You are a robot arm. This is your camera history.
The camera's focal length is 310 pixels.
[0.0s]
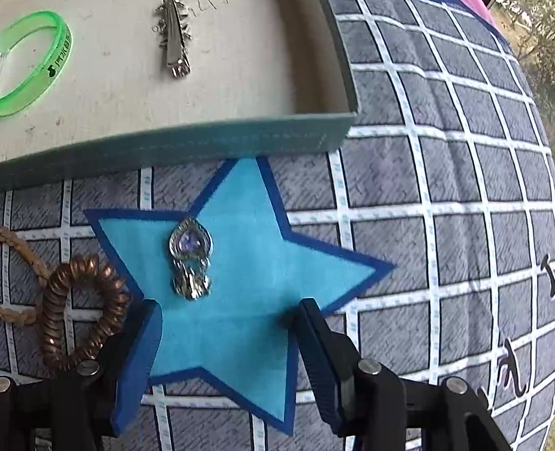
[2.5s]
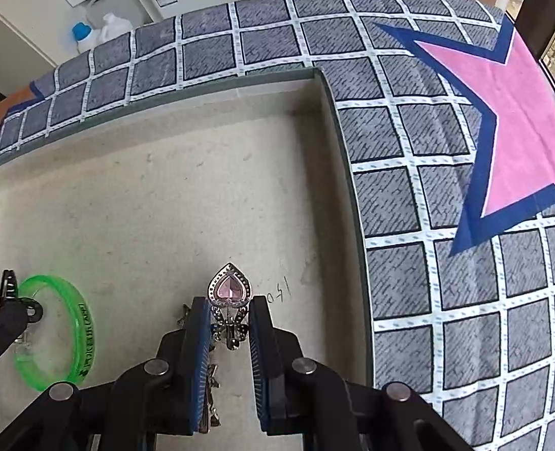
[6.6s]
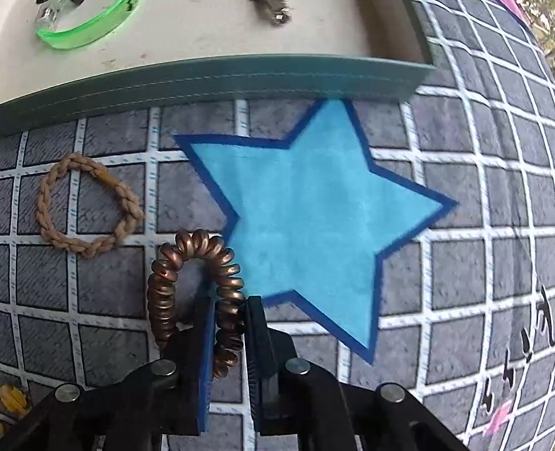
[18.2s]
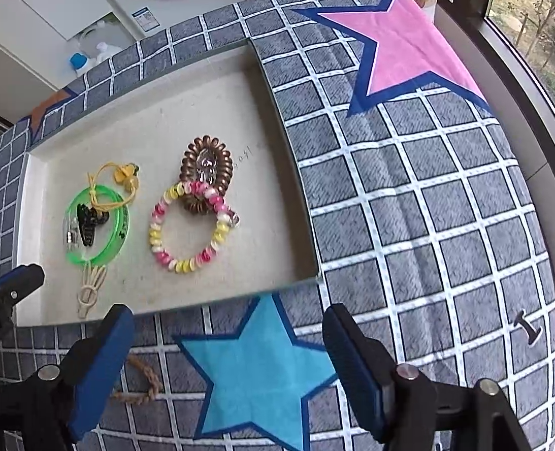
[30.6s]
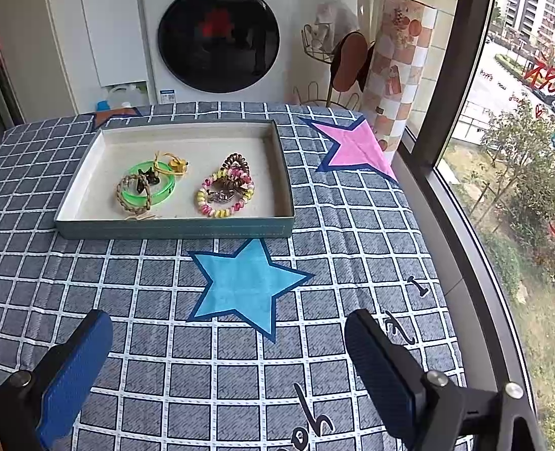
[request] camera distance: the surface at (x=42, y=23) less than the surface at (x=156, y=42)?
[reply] Yes
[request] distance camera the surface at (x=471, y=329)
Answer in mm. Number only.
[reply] 825
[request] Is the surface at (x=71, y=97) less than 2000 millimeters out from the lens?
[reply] Yes
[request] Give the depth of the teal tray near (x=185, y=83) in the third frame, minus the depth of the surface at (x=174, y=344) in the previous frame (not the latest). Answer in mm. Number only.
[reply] -109
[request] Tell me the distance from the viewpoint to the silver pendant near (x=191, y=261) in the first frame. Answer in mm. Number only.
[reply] 127
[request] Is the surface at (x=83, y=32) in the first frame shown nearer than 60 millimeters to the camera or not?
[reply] No
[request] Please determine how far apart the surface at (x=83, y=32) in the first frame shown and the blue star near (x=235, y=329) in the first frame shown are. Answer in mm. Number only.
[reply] 195
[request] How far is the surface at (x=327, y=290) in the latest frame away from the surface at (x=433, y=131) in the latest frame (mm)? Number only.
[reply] 993
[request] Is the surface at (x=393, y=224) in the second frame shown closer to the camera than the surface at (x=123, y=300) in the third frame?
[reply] No
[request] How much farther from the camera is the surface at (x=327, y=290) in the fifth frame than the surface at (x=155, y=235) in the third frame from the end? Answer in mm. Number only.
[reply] 211
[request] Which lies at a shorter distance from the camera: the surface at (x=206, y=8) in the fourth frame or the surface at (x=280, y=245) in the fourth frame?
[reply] surface at (x=280, y=245) in the fourth frame
